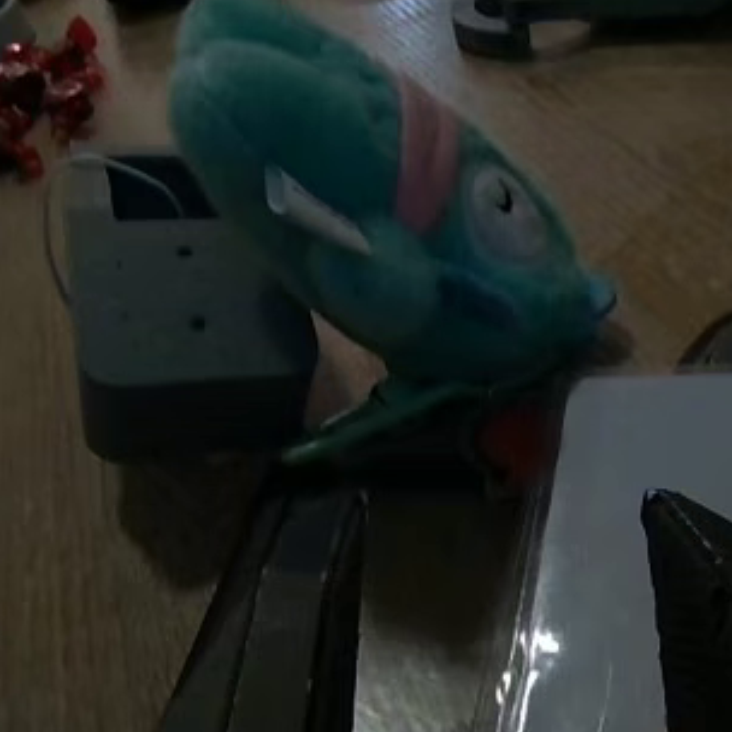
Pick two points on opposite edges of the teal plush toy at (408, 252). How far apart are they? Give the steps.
Actual size ≈ 8.4 cm
Edges: (326, 29), (467, 413)
Apparent size = √((467 - 326)² + (413 - 29)²) = 409 px
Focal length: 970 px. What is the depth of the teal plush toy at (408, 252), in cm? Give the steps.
Depth = focal length · actual size / apparent size = 970 · 8.4 / 409 = 19.9 cm
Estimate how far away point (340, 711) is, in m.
0.078
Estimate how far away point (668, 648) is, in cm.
10.1
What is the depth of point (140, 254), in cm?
21.9
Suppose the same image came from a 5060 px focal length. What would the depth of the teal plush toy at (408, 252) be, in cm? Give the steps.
Depth = focal length · actual size / apparent size = 5060 · 8.4 / 409 = 103.9 cm
